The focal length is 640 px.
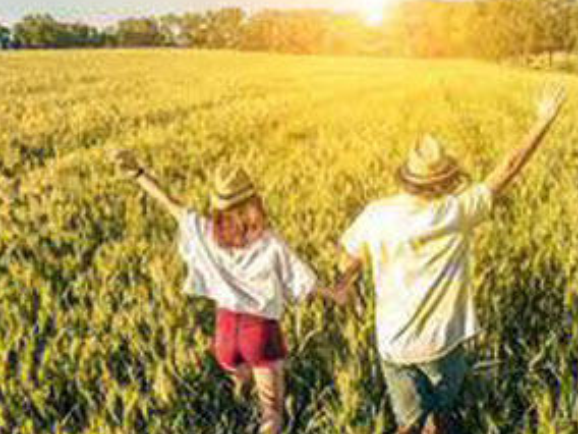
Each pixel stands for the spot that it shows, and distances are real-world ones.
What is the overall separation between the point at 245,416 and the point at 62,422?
805 mm

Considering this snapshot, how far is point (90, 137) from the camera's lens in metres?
12.2

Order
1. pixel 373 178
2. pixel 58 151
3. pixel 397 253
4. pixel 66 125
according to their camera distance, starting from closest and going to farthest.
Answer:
pixel 397 253 → pixel 373 178 → pixel 58 151 → pixel 66 125

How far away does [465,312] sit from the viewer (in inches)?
104

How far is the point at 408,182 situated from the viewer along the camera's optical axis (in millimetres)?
2519

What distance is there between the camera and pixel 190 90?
886 inches

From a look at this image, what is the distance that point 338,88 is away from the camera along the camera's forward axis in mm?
26074

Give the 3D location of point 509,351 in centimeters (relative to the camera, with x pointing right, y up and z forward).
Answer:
(110, -67, 308)

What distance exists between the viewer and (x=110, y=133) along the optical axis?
1268 cm

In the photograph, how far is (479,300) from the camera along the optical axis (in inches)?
146

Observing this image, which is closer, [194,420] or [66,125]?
[194,420]

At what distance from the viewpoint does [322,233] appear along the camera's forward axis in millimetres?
5036

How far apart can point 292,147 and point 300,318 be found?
6.88m

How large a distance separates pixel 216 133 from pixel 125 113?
4762mm

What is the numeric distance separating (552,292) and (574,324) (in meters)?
0.73

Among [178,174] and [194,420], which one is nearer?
[194,420]

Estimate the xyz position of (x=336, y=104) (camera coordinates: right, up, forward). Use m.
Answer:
(1.41, 3.20, 18.35)

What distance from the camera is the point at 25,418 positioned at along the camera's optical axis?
2.67 meters

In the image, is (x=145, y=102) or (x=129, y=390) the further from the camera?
(x=145, y=102)

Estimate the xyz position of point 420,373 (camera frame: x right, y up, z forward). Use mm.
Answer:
(560, -665, 2646)

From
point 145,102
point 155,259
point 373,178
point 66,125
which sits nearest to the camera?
point 155,259

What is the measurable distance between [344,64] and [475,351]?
5630cm

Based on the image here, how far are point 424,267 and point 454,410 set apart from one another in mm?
915
